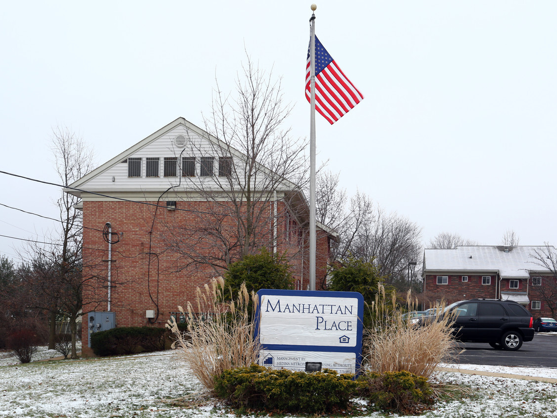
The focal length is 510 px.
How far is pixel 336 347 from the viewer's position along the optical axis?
24.5 feet

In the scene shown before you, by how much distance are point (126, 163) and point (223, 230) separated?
350 inches

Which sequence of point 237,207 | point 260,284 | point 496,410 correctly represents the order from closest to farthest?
point 496,410 → point 260,284 → point 237,207

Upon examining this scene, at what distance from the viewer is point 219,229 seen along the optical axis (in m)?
14.8

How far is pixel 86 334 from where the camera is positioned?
2232cm

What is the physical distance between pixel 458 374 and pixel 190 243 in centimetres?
984

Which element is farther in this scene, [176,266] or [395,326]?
[176,266]

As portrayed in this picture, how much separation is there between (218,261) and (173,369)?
7.73m

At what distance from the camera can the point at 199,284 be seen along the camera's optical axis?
21.8 metres

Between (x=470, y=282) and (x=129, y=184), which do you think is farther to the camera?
(x=470, y=282)

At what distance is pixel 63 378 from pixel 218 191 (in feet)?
26.2

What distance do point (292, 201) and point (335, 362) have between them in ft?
41.0

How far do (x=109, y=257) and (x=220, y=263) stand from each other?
7.42 m

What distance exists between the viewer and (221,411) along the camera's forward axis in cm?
631

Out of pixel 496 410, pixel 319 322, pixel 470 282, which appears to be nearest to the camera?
pixel 496 410

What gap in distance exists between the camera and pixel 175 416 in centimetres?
600

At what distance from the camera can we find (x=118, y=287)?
2268 cm

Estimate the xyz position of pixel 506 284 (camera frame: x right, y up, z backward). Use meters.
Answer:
(23.07, -7.63, -51.06)

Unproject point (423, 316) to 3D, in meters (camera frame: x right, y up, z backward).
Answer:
(2.41, -1.78, -8.41)

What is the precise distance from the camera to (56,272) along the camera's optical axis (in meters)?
22.5

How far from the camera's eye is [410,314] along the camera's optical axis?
25.1 feet

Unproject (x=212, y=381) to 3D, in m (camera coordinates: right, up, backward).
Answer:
(-0.93, -2.42, -7.13)

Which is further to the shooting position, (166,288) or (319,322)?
(166,288)
